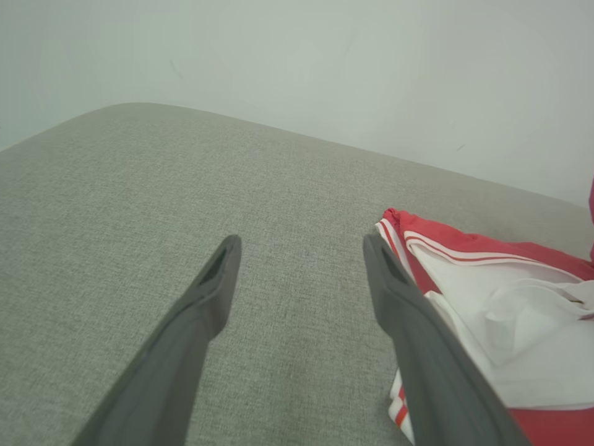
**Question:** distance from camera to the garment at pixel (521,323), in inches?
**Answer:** 7.4 in

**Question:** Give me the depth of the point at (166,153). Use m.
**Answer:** 0.317 m

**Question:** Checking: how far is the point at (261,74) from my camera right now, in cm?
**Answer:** 58.3 cm

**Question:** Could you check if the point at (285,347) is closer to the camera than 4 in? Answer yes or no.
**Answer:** No

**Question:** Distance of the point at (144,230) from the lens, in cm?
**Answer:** 22.1 cm

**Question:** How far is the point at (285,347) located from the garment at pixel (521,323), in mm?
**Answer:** 155 mm

